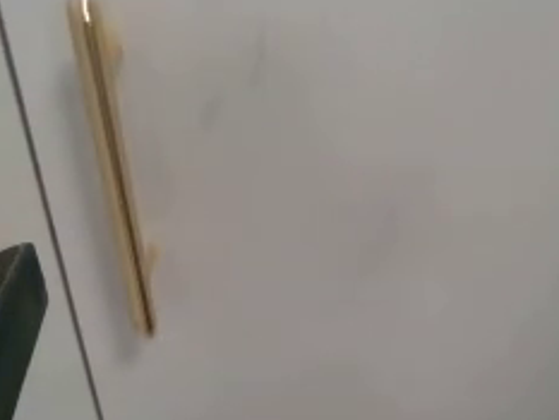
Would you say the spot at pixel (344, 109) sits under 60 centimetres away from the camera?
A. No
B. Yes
B
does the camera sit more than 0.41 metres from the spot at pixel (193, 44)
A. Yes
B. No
B
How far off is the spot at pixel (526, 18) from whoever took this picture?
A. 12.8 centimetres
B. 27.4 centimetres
B
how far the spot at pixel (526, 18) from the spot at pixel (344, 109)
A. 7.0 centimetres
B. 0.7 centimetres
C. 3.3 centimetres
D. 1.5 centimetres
A
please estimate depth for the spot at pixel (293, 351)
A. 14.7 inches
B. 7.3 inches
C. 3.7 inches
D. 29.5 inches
A
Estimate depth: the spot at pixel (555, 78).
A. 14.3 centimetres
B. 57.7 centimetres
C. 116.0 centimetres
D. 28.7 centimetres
D
